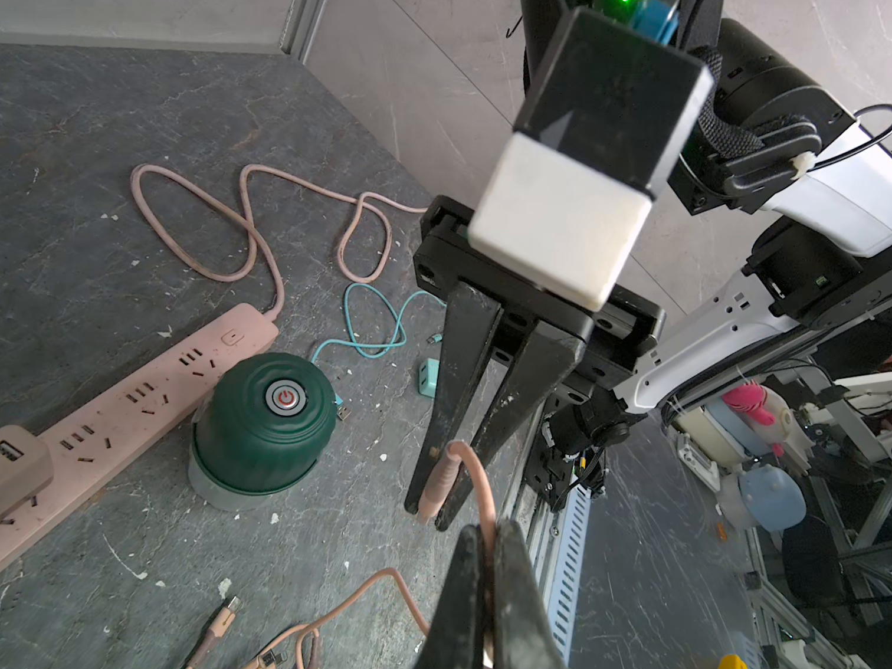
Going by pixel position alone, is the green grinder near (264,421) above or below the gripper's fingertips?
Above.
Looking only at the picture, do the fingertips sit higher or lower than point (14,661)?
Higher.
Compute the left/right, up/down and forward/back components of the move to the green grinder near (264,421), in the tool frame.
Left: 5.8 inches; down: 3.2 inches; forward: 5.6 inches.
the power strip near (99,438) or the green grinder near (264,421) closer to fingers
The green grinder.
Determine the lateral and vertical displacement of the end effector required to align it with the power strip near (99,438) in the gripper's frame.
Left: 10.4 inches; down: 3.8 inches.
